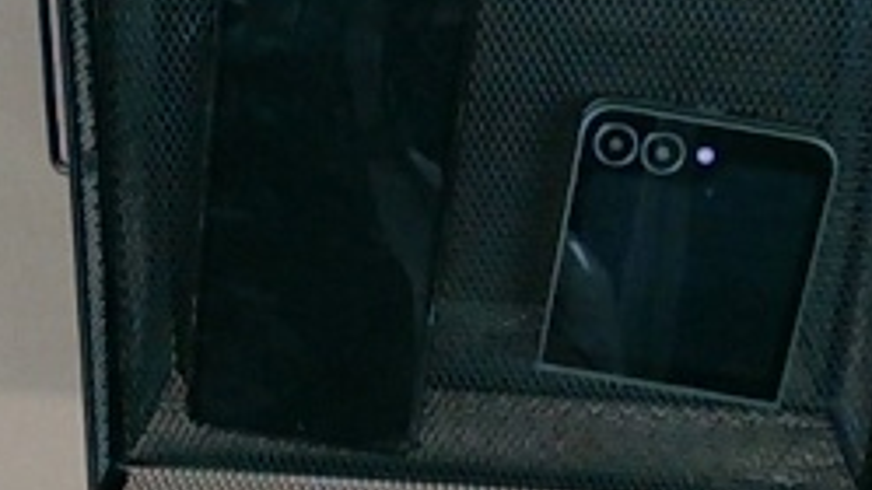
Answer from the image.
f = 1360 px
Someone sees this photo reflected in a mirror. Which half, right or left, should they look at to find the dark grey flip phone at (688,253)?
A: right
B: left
B
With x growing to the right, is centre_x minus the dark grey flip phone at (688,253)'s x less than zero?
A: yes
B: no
A
